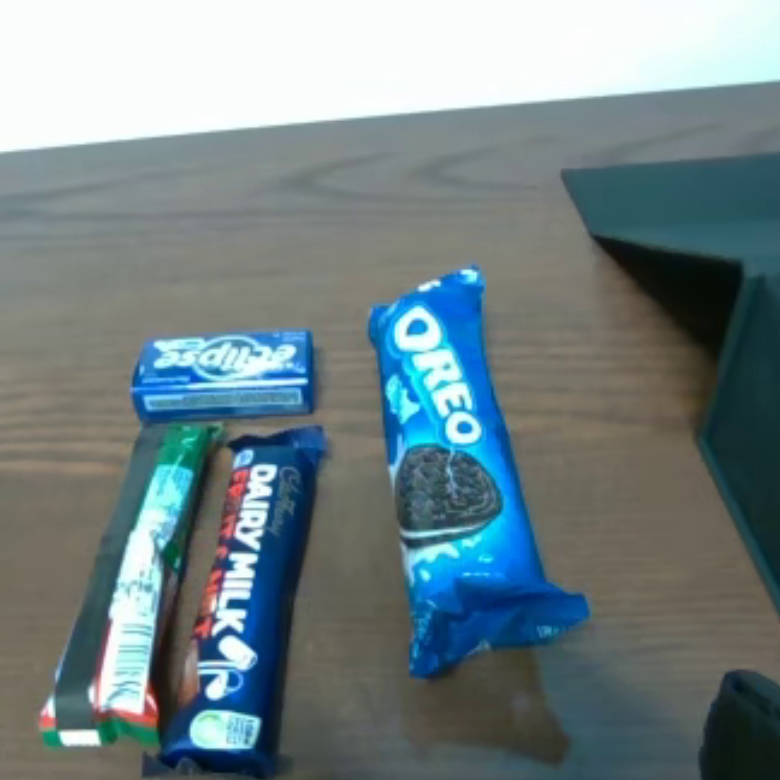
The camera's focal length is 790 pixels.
For alignment with the Oreo packet near (485, 603), the direction of travel is right.
Measured along the approach axis, the fingertips are short of the Oreo packet near (485, 603) by 0.114 metres.
In the gripper's frame, the dark blue wrapper near (222, 730) sits relative to its pointing line, up or down, at 0.103 metres down.
Along where the gripper points, the separation between its tips and the dark blue wrapper near (222, 730) is 0.093 metres.
